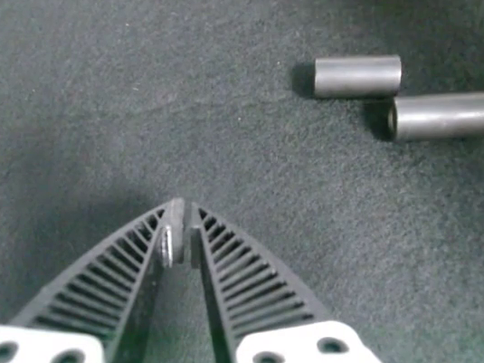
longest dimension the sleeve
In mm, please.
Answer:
roughly 35 mm
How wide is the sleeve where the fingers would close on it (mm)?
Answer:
roughly 17 mm
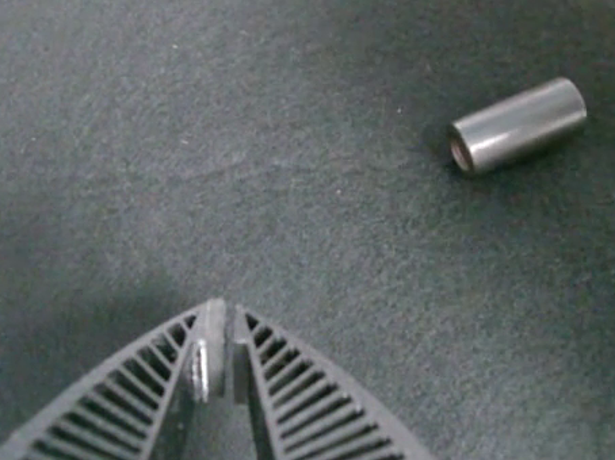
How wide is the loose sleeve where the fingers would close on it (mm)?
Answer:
roughly 17 mm
